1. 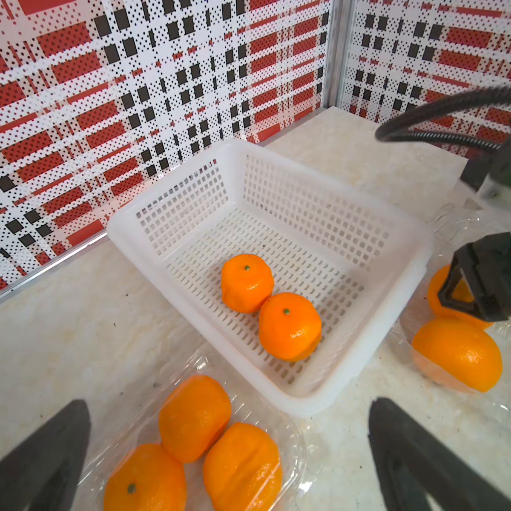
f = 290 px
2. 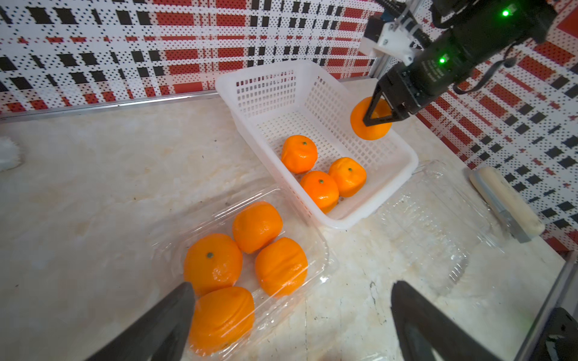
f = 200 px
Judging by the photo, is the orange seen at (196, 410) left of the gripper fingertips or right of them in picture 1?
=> Left
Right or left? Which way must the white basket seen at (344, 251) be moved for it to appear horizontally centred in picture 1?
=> Left
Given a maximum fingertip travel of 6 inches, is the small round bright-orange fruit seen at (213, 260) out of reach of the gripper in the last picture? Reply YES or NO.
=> YES
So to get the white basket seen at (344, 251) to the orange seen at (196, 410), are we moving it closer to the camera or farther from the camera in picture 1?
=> Closer
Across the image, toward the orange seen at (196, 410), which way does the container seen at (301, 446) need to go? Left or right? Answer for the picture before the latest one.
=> Left
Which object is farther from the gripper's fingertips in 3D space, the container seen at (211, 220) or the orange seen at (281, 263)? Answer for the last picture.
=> The container
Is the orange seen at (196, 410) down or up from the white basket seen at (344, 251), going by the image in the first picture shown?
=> Down
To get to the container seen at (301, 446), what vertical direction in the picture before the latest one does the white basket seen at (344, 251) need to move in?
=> Down
